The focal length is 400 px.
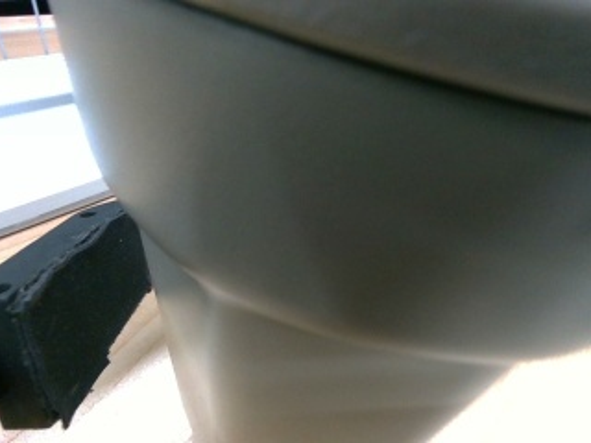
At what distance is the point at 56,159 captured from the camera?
20.6cm

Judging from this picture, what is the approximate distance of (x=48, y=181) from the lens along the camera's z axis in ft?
0.637

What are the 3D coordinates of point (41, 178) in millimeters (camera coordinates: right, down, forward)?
(-120, -21, 195)

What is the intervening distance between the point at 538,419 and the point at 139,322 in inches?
6.31

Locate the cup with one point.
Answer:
(370, 202)

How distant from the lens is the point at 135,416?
0.431 feet

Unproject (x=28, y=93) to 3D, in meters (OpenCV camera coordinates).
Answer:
(-0.159, -0.077, 0.247)

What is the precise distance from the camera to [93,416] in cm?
13.0

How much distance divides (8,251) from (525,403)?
220 mm

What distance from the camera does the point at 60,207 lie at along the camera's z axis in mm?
186

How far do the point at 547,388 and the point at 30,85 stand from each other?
1.053 ft

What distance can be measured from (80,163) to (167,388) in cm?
12.8

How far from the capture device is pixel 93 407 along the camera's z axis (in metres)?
0.132

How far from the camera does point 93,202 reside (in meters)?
0.199

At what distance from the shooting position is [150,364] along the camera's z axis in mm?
145
